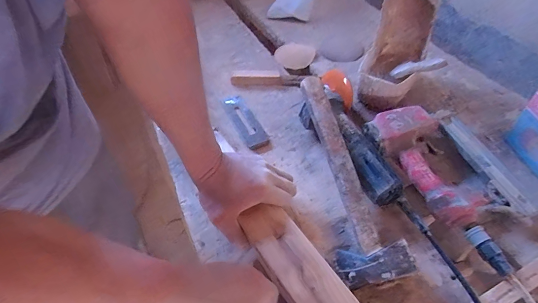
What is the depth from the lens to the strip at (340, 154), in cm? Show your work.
Edges: (307, 76), (374, 252)
Real span across the line of sight ~ 27.9 cm
Apparent span = sqrt((374 - 307)**2 + (252 - 76)**2) = 188 px
Focal length ~ 330 px
Depth = focal length * real span / apparent span = 330 * 27.9 / 188 = 49.0 cm
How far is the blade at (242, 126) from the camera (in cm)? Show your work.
Edges: (228, 97), (261, 147)
Real span across the line of sight ~ 11.6 cm
Apparent span = sqrt((261 - 228)**2 + (147 - 97)**2) = 60 px
Depth = focal length * real span / apparent span = 330 * 11.6 / 60 = 63.8 cm
